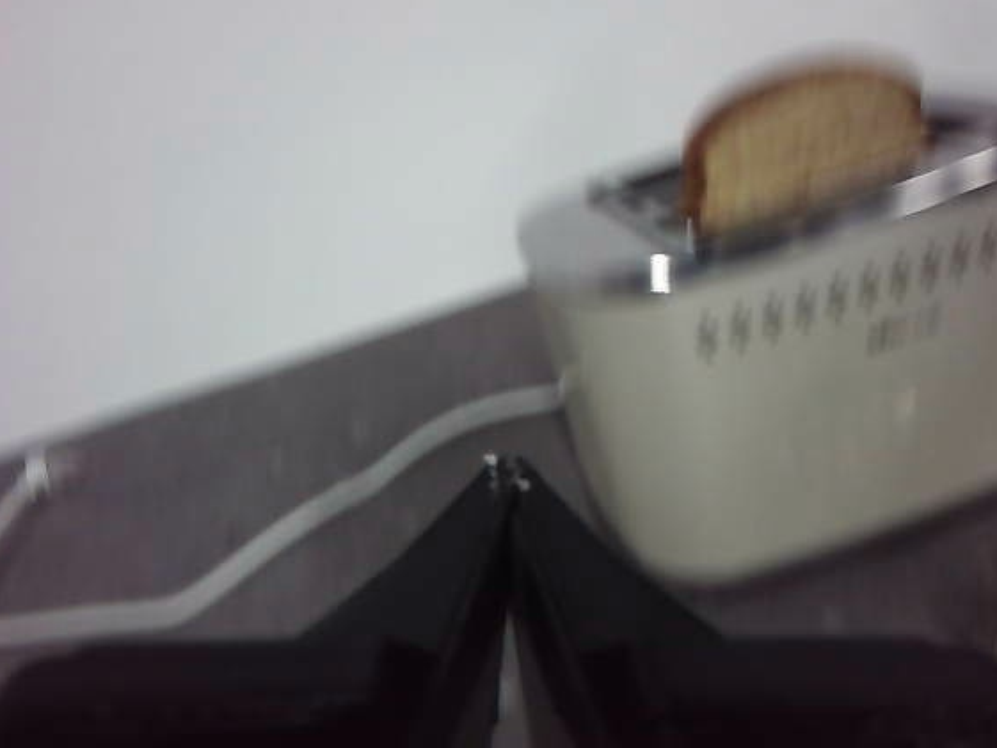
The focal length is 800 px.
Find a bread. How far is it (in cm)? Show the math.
Location: (820, 134)
Opposite edges: (684, 178), (919, 100)
Span in pixels = sqrt((919 - 684)^2 + (178 - 100)^2) = 248 px
Real span ≈ 9.7 cm
Distance = focal length * real span / span in pixels = 800 * 9.7 / 248 = 31.3 cm
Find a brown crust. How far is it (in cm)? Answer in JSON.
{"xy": [693, 183], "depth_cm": 32.8}
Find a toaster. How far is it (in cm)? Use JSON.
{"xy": [791, 388], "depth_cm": 32.0}
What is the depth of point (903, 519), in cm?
35.9
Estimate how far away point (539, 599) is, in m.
0.09
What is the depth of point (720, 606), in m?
0.38
